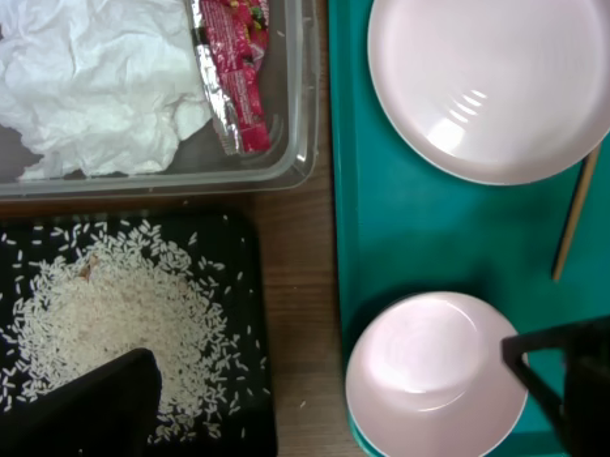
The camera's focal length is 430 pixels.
the small white bowl at x=434, y=391 distance along gripper axis: 6.3 in
the plate at x=503, y=60 distance along gripper axis: 9.9 in
horizontal and vertical end effector correction for the plate at x=503, y=60: 3.9 in to the right / 1.7 in up
tool-frame planar TCP move to the small white bowl at x=434, y=391: 2.1 in to the right / 7.1 in down
